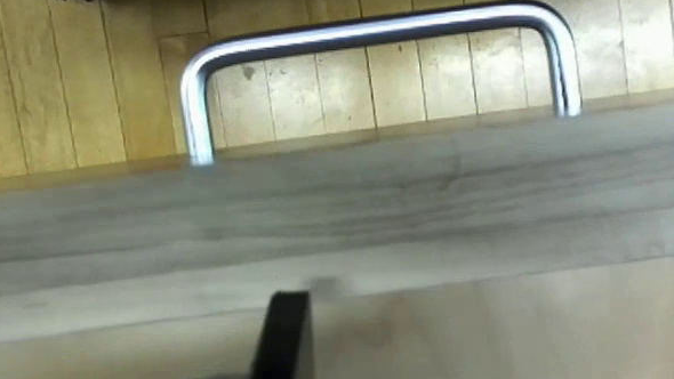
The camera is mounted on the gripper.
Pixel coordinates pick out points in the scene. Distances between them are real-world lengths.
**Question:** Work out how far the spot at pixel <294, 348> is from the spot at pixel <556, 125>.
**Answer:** I get 6.6 cm.

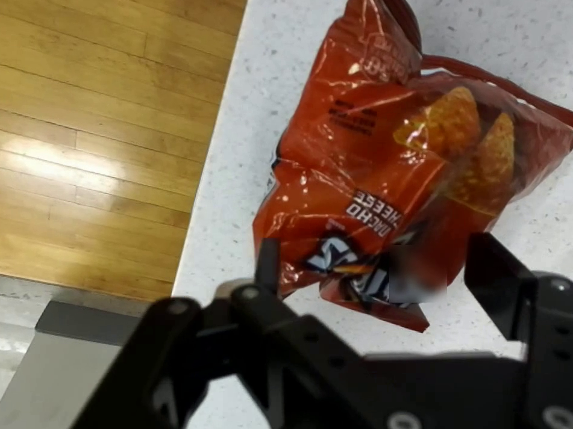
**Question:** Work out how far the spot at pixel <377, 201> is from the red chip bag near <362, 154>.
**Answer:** I get 1.7 cm.

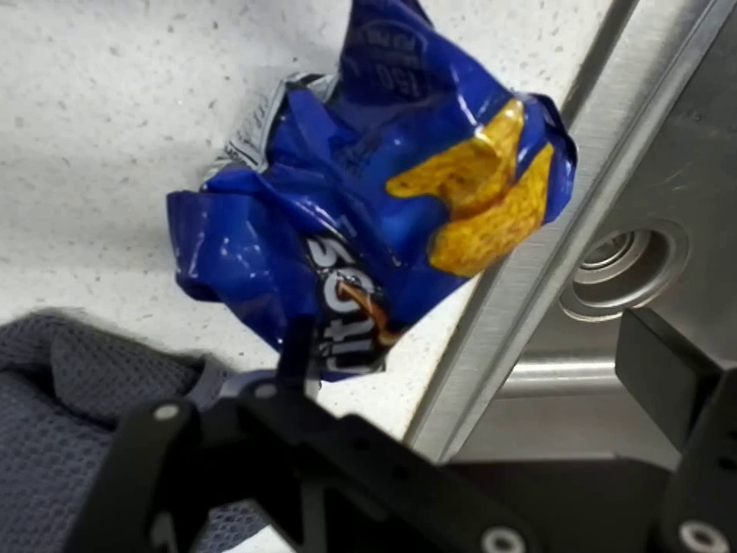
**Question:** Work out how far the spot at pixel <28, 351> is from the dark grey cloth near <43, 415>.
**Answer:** I get 2.6 cm.

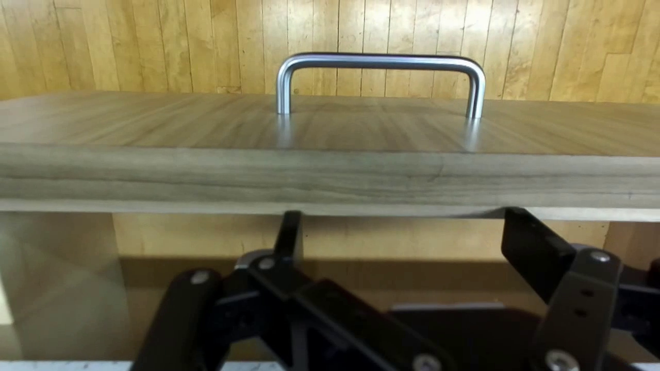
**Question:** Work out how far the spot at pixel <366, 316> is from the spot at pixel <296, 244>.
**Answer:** I get 5.2 cm.

